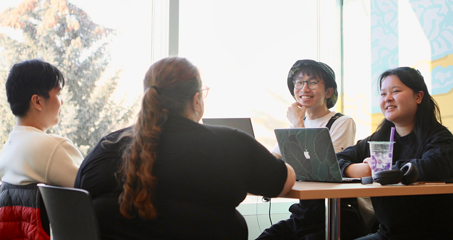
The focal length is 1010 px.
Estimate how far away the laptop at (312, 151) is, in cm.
415.8
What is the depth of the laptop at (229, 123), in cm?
474.1
